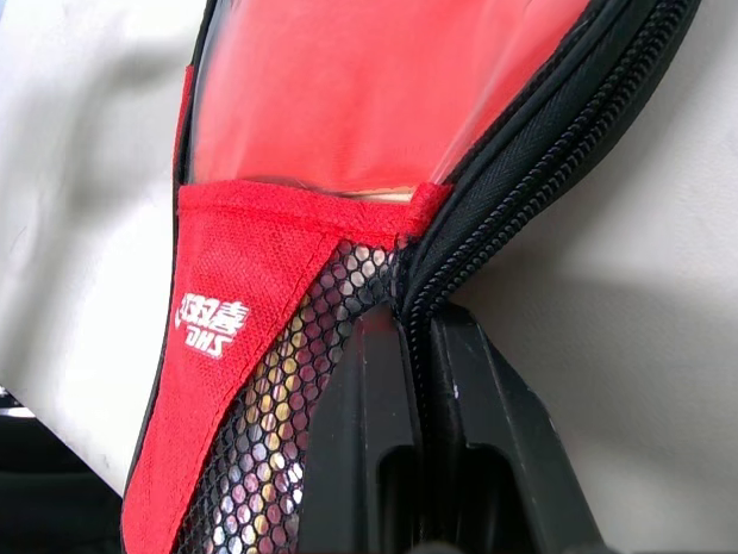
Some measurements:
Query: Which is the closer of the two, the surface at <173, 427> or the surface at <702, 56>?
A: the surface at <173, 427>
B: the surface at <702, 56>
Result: B
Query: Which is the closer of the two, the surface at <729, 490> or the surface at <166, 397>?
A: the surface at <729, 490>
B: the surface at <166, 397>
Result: A
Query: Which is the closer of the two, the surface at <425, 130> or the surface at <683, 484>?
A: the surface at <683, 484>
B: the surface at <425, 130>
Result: A
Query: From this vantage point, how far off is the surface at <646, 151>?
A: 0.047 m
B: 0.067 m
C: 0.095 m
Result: C
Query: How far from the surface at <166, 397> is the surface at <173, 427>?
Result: 0.011 m
